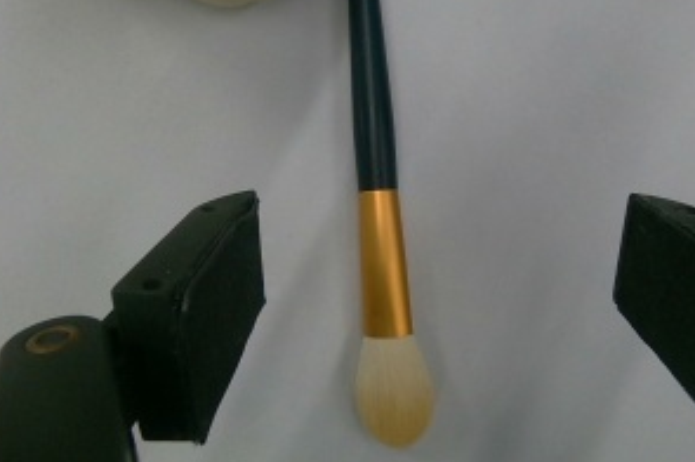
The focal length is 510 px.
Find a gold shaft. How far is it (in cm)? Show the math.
Location: (382, 251)
Edges: (381, 189), (387, 335)
Size in the image = sqrt((387 - 381)**2 + (335 - 189)**2) = 146 px
Physical size ~ 4.5 cm
Distance = focal length * physical size / size in the image = 510 * 4.5 / 146 = 15.7 cm
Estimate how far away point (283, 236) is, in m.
0.168
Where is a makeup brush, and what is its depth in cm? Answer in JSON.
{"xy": [394, 387], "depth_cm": 15.5}
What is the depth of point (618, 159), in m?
0.179
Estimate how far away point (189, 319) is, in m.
0.069
